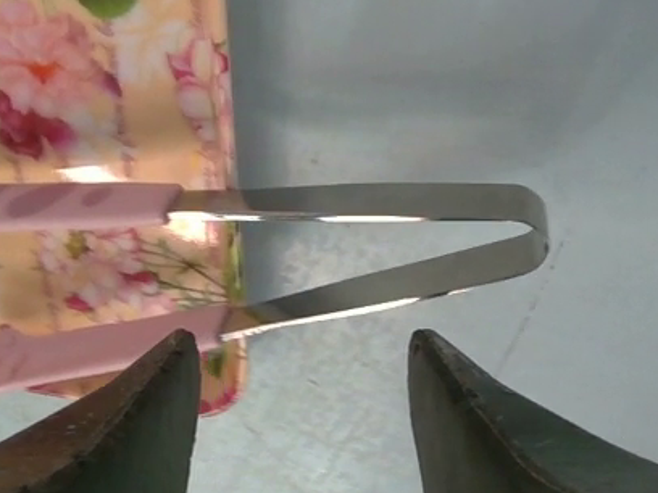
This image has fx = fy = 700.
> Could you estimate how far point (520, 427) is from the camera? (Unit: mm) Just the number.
89
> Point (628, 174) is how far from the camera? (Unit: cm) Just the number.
16.2
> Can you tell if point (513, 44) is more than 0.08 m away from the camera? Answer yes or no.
Yes
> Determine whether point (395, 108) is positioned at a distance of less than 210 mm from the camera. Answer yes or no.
Yes
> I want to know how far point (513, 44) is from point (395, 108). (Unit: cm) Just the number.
3.0
